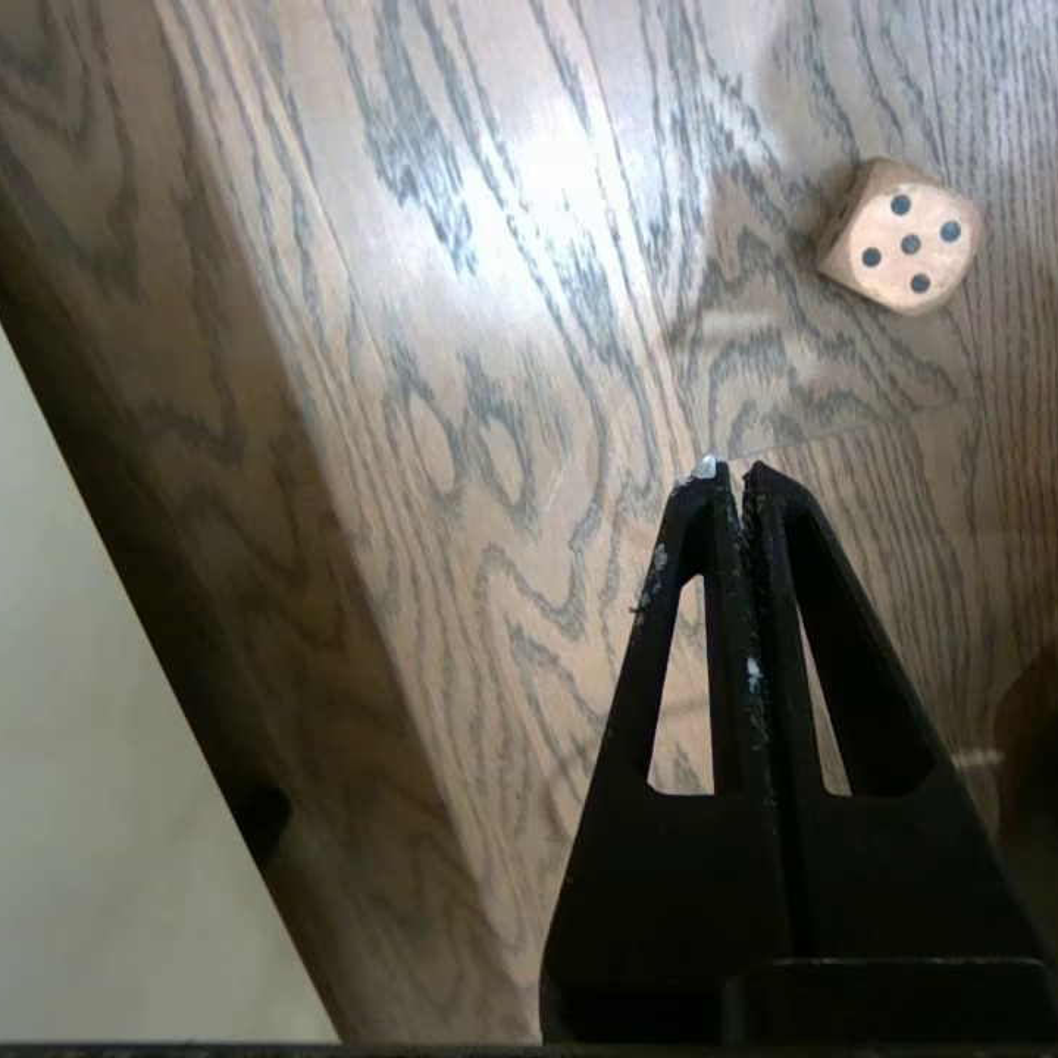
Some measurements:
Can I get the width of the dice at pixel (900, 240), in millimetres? 53 millimetres
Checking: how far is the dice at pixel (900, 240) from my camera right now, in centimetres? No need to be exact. 36 centimetres
